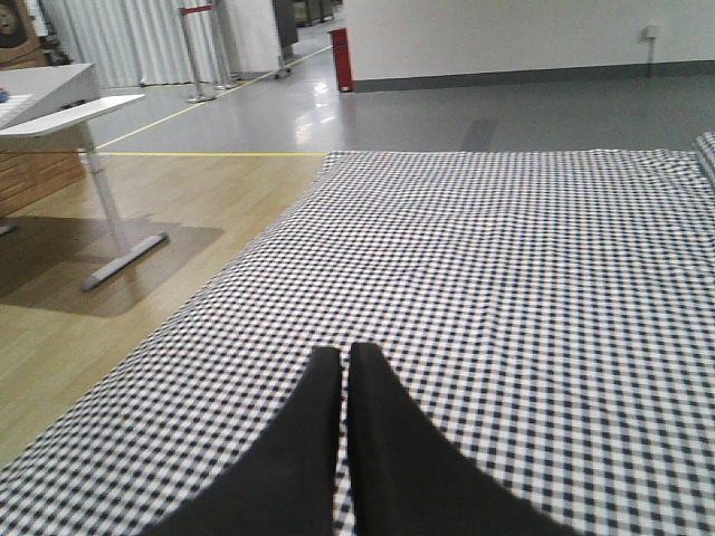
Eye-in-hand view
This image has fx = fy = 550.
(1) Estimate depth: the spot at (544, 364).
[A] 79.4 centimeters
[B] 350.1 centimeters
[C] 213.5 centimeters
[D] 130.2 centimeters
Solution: A
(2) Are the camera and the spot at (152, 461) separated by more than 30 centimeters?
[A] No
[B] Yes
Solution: B
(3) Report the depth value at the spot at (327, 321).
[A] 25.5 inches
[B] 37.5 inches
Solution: B
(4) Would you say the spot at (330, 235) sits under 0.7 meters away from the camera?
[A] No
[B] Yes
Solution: A
